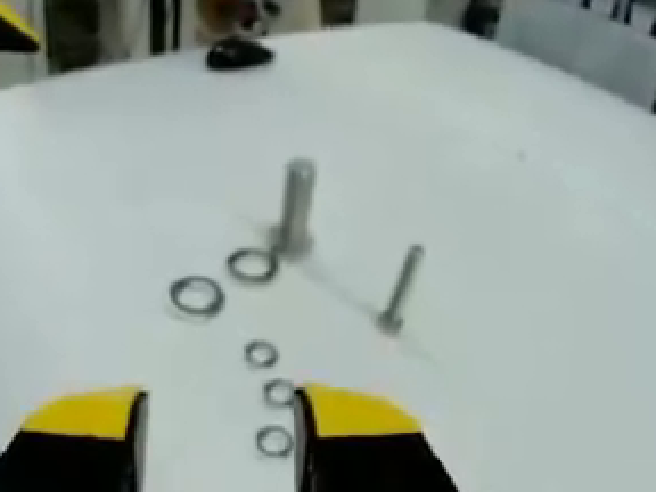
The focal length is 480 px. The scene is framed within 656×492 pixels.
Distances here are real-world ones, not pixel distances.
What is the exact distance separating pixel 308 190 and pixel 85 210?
0.171 m

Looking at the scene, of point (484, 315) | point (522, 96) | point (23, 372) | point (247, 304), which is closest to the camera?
point (23, 372)

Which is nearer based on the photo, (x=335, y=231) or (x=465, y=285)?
(x=465, y=285)

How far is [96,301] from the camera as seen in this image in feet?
0.875

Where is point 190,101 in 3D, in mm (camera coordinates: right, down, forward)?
(-156, -167, 523)

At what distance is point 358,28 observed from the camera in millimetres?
953

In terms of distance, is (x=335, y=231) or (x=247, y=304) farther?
(x=335, y=231)

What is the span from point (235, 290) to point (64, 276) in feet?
0.363

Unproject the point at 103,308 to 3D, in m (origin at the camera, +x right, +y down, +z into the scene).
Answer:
(-0.130, 0.040, 0.263)

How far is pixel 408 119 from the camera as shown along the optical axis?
0.576 meters

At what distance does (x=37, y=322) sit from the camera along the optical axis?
0.795 ft

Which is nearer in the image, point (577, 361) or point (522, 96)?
point (577, 361)

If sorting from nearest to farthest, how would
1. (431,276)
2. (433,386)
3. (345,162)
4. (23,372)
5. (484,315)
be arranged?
(23,372)
(433,386)
(484,315)
(431,276)
(345,162)

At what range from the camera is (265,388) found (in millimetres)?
246

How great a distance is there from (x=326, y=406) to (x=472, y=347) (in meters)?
0.218

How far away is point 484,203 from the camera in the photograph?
0.439 meters

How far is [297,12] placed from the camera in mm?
2133

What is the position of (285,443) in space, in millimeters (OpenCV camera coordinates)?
(-16, 96, 223)

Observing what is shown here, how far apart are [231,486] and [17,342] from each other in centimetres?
14.4

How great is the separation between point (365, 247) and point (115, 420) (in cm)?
28.3

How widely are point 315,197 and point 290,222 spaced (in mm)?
85

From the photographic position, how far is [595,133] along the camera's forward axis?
0.681 meters

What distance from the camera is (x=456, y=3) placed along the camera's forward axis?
10.234 ft
